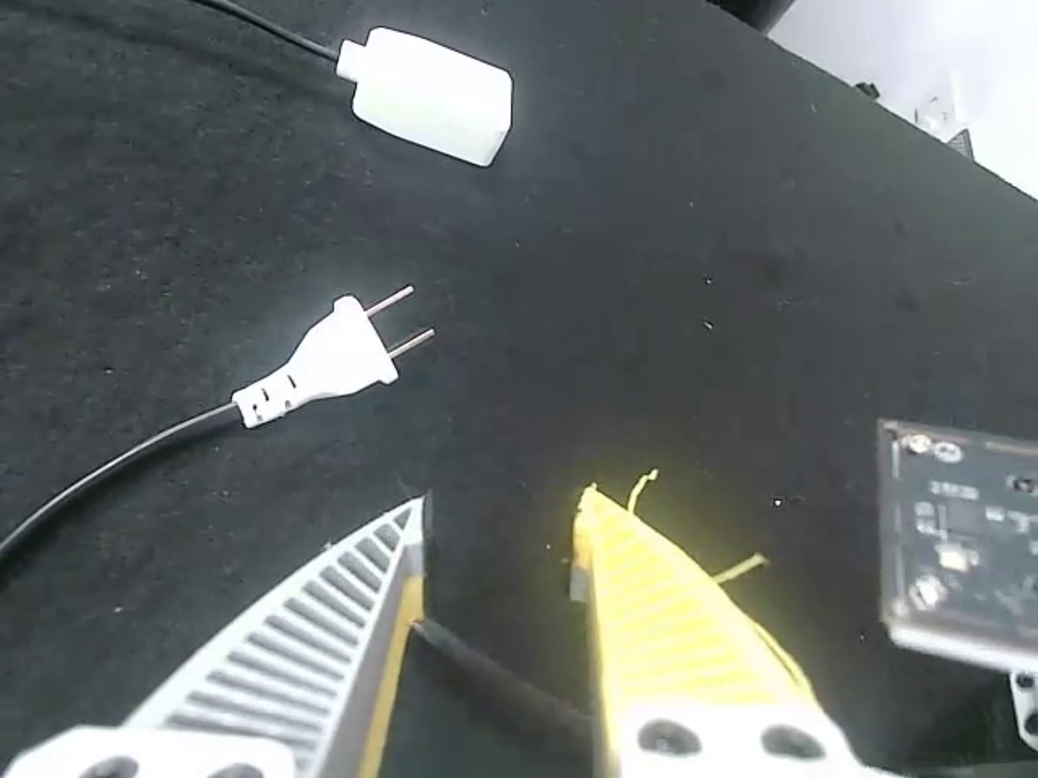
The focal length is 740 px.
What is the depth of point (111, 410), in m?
0.169
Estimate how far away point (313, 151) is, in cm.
22.7
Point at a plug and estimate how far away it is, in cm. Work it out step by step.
Pixel: (341, 357)
Endpoints: (319, 322), (342, 394)
Size in the image = √((342 - 319)² + (394 - 322)²) = 76 px
Real size ≈ 2.1 cm
Distance = focal length × real size / size in the image = 740 × 2.1 / 76 = 20.4 cm
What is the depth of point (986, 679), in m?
0.232
